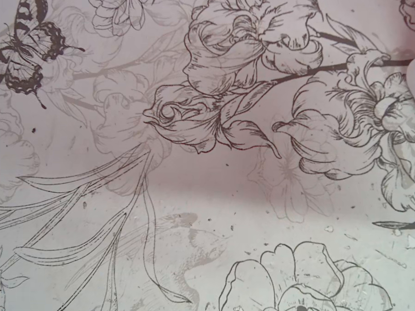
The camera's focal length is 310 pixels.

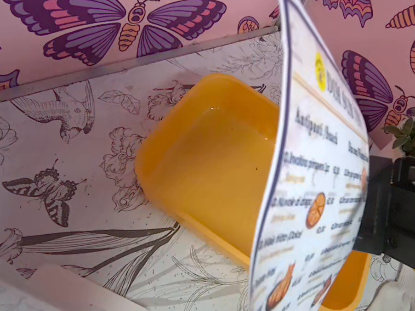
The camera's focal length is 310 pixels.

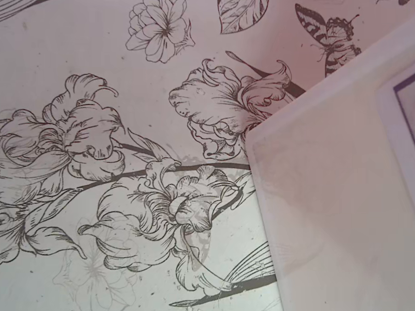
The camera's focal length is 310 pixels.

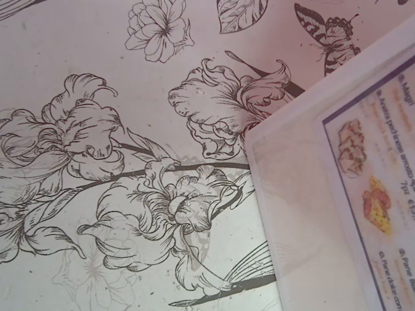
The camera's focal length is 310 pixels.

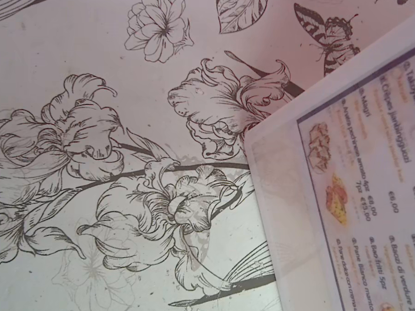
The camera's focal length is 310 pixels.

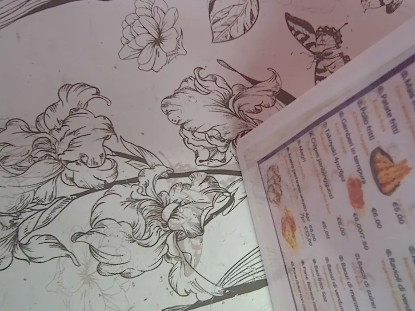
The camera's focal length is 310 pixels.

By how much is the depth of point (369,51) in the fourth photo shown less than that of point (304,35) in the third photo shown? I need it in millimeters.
146mm.
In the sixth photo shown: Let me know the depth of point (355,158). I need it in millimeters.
151mm.
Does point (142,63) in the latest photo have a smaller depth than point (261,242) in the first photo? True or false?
False.
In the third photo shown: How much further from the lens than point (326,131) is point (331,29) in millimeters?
121mm.
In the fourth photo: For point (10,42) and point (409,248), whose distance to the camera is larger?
Point (10,42).
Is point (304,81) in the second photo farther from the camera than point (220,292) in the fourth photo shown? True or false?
False.
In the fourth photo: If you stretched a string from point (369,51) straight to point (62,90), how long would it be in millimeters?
218mm.
